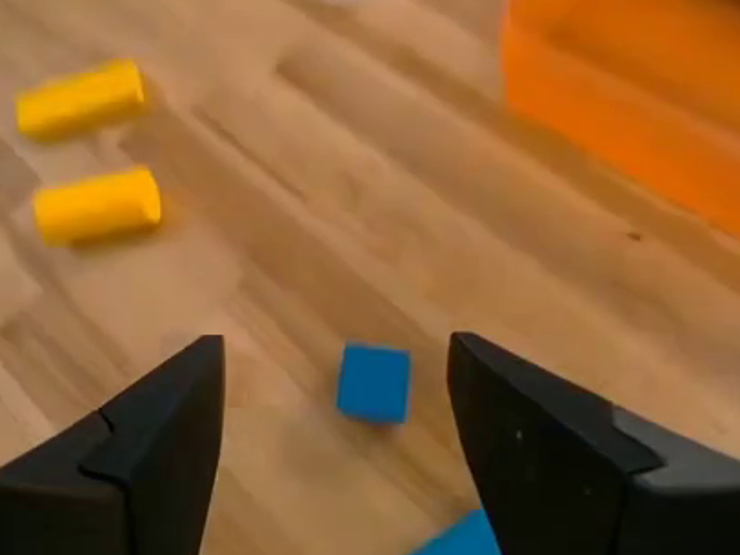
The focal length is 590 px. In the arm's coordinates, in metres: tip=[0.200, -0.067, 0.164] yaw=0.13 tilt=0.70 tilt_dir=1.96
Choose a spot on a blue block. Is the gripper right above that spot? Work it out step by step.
Blue block: at (455, 554)
Going straight down, the gripper lands at: (388, 407)
Gap right in the image ≈ 0.025 m
Gap up in the image ≈ -0.059 m
Image right, in the arm's axes = (cos(yaw), sin(yaw)) = (cos(0.13), sin(0.13)) = (0.992, 0.130)
Image up, in the arm's axes = (-sin(yaw), cos(yaw)) = (-0.130, 0.992)
Move = gap right × image right + gap up × image up = 0.025 × (0.992, 0.130) + (-0.059) × (-0.130, 0.992) = (0.032, -0.055) m
New position = tip + move = (0.200, -0.067) + (0.032, -0.055) = (0.232, -0.122) m
Distance to move = √(0.032² + (-0.055)²) = 0.064 m
Lined up (within 0.02 m)? 0.064 ≥ 0.02, so no
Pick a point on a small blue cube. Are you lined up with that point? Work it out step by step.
Small blue cube: at (375, 366)
Going straight down, the gripper lands at: (388, 407)
Gap right in the image ≈ -0.004 m
Gap up in the image ≈ 0.018 m
Image right, in the arm's axes = (cos(yaw), sin(yaw)) = (cos(0.13), sin(0.13)) = (0.992, 0.130)
Image up, in the arm's axes = (-sin(yaw), cos(yaw)) = (-0.130, 0.992)
Move = gap right × image right + gap up × image up = -0.004 × (0.992, 0.130) + 0.018 × (-0.130, 0.992) = (-0.006, 0.017) m
New position = tip + move = (0.200, -0.067) + (-0.006, 0.017) = (0.194, -0.050) m
Distance to move = √((-0.006)² + 0.017²) = 0.018 m
Lined up (within 0.02 m)? 0.018 < 0.02, so yes
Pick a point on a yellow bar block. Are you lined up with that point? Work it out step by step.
Yellow bar block: at (108, 206)
Going straight down, the gripper lands at: (388, 407)
Gap right in the image ≈ -0.141 m
Gap up in the image ≈ 0.106 m
Image right, in the arm's axes = (cos(yaw), sin(yaw)) = (cos(0.13), sin(0.13)) = (0.992, 0.130)
Image up, in the arm's axes = (-sin(yaw), cos(yaw)) = (-0.130, 0.992)
Move = gap right × image right + gap up × image up = -0.141 × (0.992, 0.130) + 0.106 × (-0.130, 0.992) = (-0.154, 0.087) m
New position = tip + move = (0.200, -0.067) + (-0.154, 0.087) = (0.046, 0.020) m
Distance to move = √((-0.154)² + 0.087²) = 0.177 m
Lined up (within 0.02 m)? 0.177 ≥ 0.02, so no
